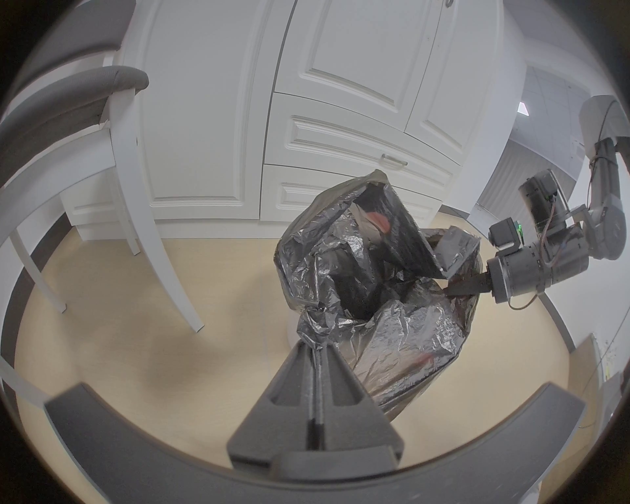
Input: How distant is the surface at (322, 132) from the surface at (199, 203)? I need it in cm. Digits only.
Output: 40.1
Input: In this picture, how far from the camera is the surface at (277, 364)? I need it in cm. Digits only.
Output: 30.7
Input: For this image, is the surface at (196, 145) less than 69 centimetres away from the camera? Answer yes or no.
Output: yes
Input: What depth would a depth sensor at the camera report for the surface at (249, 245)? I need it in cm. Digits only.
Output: 55.1
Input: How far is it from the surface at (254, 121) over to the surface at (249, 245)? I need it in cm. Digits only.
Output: 37.1
